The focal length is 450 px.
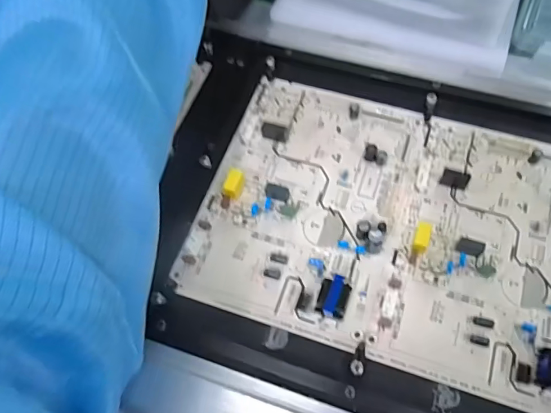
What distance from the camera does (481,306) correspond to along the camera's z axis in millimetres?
297

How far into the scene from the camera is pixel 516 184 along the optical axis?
0.331 metres

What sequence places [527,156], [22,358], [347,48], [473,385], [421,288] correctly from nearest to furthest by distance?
1. [22,358]
2. [473,385]
3. [421,288]
4. [527,156]
5. [347,48]

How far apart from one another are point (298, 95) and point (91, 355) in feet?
0.879

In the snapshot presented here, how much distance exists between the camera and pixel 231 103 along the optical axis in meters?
0.391

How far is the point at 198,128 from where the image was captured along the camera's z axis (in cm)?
38.1

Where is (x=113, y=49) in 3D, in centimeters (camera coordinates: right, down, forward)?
(-8.3, -8.1, 24.1)

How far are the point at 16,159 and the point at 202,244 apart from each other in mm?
151

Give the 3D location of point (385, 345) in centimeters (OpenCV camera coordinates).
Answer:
(7.3, 9.3, 29.3)

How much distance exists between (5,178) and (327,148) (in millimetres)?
228

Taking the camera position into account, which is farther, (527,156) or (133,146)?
(527,156)

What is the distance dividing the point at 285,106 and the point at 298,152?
0.048m

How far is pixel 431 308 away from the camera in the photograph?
0.299 meters

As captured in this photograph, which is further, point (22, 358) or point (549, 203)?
point (549, 203)

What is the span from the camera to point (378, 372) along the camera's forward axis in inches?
11.29

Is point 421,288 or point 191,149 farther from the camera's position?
point 191,149

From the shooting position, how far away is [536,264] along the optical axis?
303 mm

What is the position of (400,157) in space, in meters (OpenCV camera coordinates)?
(0.100, -0.039, 0.352)

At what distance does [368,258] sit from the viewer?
0.321 m

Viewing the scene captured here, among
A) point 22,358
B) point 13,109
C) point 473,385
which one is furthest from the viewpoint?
point 473,385

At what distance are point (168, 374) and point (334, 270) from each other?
0.129 metres

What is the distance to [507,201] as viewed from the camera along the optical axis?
32.6 centimetres

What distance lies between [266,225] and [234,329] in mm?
80
